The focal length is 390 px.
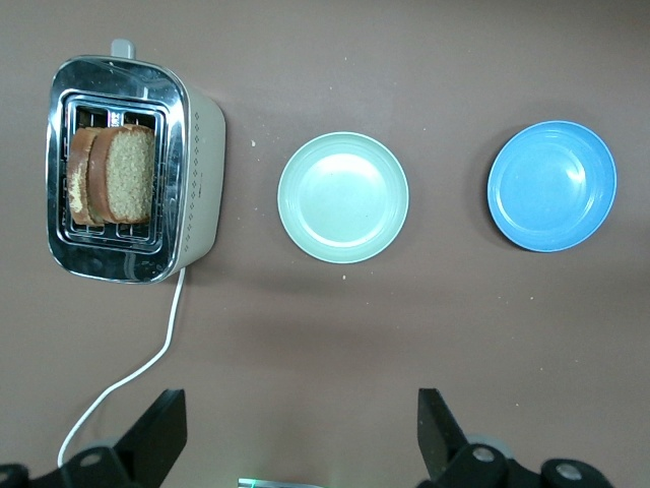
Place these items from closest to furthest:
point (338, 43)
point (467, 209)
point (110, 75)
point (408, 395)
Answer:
point (110, 75) → point (338, 43) → point (467, 209) → point (408, 395)

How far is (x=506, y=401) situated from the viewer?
68.0 centimetres

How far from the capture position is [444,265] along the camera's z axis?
0.639 meters

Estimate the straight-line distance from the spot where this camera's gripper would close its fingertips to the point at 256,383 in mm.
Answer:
548

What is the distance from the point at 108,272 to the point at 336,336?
35.9 cm

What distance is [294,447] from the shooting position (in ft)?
2.276

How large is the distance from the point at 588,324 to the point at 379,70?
1.771 feet

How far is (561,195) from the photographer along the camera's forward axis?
0.611 metres

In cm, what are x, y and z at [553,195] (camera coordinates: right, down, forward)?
(35.2, -8.3, 61.1)

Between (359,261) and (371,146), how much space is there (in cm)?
18.1

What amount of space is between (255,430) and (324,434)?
122 millimetres

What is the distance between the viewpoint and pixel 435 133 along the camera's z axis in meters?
0.605

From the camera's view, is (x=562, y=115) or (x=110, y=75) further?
(x=562, y=115)

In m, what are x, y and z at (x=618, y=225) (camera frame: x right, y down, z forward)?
(0.466, -0.037, 0.627)

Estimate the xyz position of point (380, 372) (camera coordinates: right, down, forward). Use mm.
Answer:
(89, 212, 670)

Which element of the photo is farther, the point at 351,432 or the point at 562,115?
the point at 351,432

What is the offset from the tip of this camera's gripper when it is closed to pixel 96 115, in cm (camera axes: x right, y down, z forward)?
(-25.1, -21.3, 27.6)

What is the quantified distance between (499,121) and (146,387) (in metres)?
0.726

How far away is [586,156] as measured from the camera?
0.598 meters

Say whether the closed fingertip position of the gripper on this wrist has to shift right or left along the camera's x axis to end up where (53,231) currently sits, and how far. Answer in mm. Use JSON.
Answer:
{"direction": "left", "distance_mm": 303}

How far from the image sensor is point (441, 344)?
0.662 m

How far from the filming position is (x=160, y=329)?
65.7 centimetres

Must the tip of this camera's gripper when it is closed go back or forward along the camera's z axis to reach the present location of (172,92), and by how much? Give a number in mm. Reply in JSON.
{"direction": "forward", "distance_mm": 258}

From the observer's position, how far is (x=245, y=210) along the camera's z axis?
62.4 centimetres

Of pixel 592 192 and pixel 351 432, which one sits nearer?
pixel 592 192

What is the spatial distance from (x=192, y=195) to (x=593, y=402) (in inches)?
29.07

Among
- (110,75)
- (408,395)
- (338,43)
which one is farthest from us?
(408,395)
